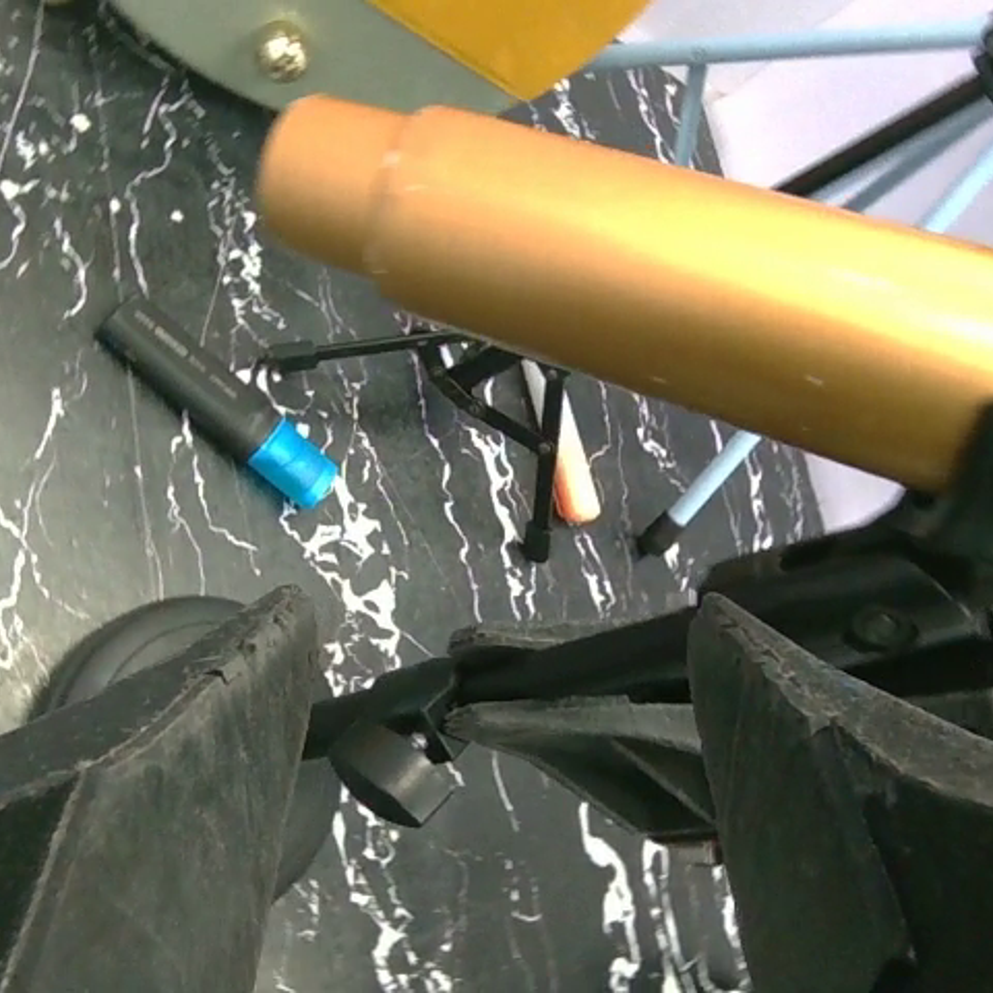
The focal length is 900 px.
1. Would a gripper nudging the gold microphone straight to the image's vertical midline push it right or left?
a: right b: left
b: left
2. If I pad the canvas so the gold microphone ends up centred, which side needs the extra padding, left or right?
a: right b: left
a: right
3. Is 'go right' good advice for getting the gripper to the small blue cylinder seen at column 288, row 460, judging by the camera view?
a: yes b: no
b: no
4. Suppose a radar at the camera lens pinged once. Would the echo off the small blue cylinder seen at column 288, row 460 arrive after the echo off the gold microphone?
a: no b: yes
b: yes
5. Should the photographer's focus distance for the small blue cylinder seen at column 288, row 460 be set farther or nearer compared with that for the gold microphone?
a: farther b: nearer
a: farther
